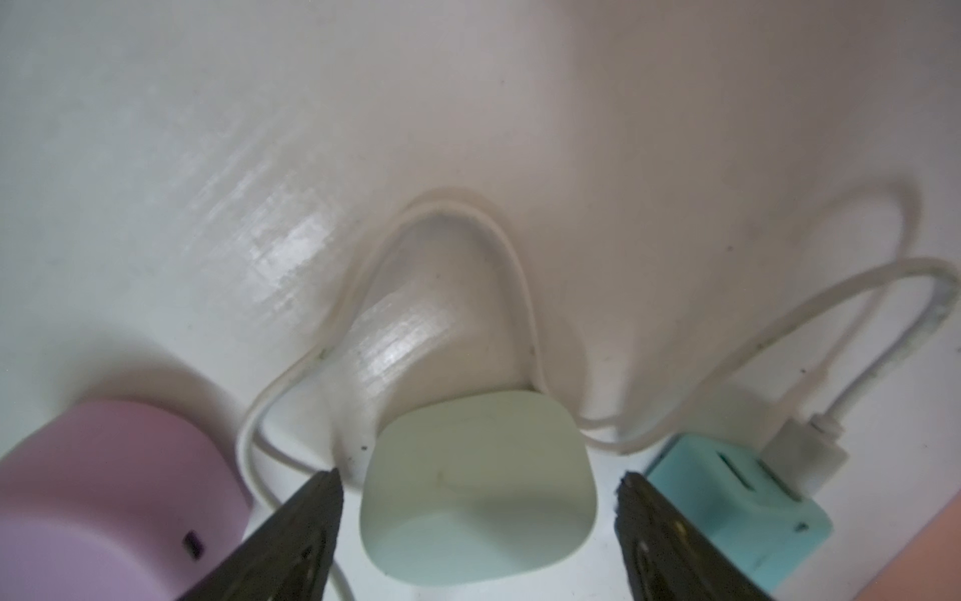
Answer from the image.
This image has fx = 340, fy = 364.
Query: If the teal charger gets towed away from the middle of the image, which side goes first, left or right?
Result: right
Query: Compared with the right side of the image, does the left side show more or less of the teal charger?
Result: less
